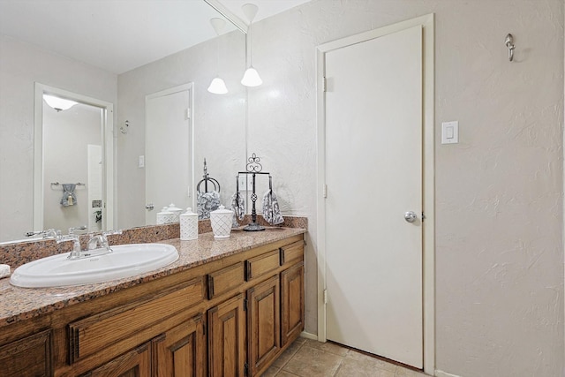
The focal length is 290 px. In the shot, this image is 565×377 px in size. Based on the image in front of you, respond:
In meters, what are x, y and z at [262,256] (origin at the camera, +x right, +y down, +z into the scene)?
(-0.11, 0.39, 1.64)

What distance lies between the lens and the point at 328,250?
203 cm

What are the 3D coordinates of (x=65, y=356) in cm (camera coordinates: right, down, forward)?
(-59, 46, 79)

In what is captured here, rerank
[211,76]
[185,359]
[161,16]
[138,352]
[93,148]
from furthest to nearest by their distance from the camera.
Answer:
[211,76]
[161,16]
[93,148]
[185,359]
[138,352]

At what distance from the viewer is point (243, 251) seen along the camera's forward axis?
58.2 inches

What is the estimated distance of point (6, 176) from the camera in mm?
1150

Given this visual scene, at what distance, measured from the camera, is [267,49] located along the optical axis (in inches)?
90.4

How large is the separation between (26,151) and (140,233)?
628 millimetres

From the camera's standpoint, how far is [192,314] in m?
1.19

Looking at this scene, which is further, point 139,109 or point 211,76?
point 211,76

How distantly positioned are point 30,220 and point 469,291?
2163 millimetres

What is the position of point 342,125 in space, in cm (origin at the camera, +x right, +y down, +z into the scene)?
(41, -43, 196)

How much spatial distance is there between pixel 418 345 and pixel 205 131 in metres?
1.98

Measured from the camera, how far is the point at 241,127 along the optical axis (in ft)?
7.79

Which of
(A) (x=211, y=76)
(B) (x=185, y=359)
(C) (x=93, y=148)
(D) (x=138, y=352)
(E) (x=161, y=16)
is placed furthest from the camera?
(A) (x=211, y=76)

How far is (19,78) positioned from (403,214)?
6.54 ft

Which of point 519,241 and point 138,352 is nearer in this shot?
point 138,352

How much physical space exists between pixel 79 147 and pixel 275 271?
1.23 metres

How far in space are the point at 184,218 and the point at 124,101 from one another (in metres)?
0.72

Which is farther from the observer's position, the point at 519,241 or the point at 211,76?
the point at 211,76

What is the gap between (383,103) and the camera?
5.95 ft

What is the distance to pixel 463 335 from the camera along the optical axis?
1.60 m

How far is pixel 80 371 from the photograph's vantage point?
2.70 feet
